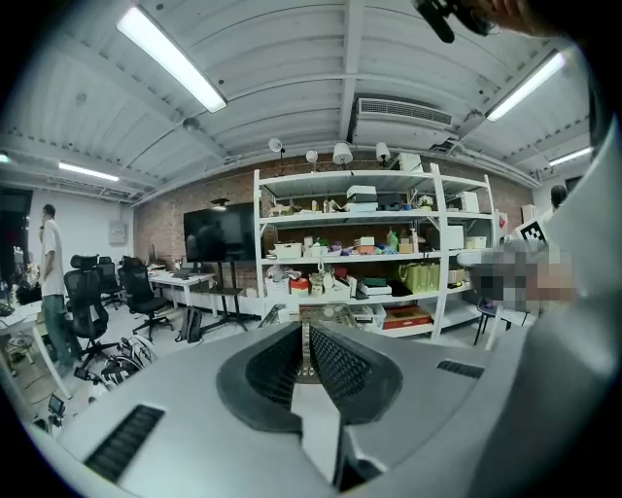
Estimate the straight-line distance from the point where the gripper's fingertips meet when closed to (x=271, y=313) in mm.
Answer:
1112

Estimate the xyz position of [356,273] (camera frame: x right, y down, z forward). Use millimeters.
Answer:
(680, 339, 1947)

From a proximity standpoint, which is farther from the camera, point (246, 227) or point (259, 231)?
point (246, 227)

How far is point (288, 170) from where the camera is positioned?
2.073 metres

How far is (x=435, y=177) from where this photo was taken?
1.189 m

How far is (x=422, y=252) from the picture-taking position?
126.7 centimetres

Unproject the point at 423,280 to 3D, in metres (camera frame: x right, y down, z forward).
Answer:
(1.209, 0.326, 1.274)

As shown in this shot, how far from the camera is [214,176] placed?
2265 millimetres

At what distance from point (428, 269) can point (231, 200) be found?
2854mm

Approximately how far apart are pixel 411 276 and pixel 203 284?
299.8 centimetres

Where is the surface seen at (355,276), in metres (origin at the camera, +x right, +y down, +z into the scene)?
(0.669, 0.380, 1.950)

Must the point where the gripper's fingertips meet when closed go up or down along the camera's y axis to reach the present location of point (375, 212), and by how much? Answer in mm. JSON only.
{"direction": "up", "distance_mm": 402}

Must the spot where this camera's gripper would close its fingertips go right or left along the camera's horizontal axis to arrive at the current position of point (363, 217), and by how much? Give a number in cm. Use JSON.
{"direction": "right", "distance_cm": 56.5}

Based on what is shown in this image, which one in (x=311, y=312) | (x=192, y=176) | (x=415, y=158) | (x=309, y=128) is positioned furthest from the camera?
(x=192, y=176)

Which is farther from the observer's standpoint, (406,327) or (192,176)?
(192,176)

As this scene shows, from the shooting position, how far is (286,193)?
74.25 inches

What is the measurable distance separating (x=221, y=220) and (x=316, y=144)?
1697 mm

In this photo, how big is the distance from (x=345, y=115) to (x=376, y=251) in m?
1.663

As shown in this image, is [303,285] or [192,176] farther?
[192,176]

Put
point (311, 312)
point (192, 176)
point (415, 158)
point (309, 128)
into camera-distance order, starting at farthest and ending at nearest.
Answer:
point (192, 176), point (309, 128), point (415, 158), point (311, 312)

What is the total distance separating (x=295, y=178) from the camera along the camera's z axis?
55.53 inches

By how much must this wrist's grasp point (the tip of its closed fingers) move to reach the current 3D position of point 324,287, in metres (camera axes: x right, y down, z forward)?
(0.185, 0.371, 1.481)

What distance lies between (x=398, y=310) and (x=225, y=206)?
8.322ft

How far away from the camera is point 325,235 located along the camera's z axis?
201.7 cm

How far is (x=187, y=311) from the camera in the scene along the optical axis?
1.553m

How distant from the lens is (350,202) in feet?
4.805

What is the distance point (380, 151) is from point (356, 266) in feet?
4.758
